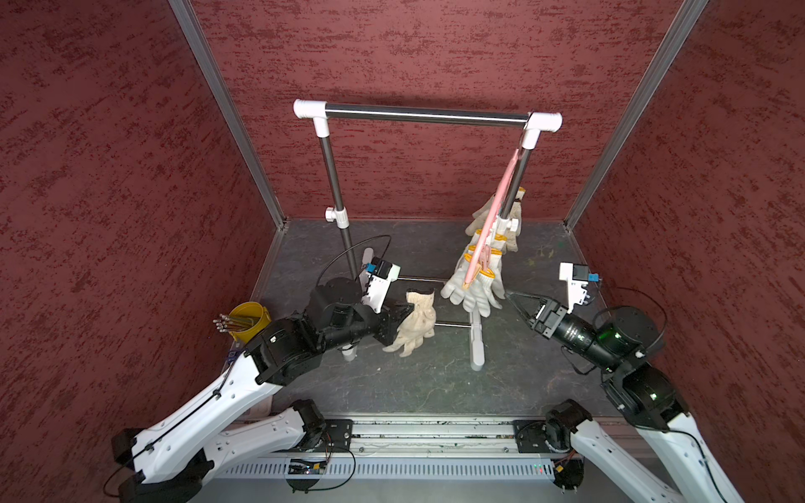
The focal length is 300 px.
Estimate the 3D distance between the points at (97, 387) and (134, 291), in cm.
17.7
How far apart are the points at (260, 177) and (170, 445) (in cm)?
88.4
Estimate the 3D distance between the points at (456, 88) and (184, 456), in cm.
95.8
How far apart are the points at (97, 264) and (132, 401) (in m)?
0.288
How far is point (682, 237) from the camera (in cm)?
75.8
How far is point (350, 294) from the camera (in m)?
0.447
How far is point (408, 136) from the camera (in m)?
0.970
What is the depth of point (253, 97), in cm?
88.9
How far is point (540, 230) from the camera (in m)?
1.213
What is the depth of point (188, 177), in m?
0.761
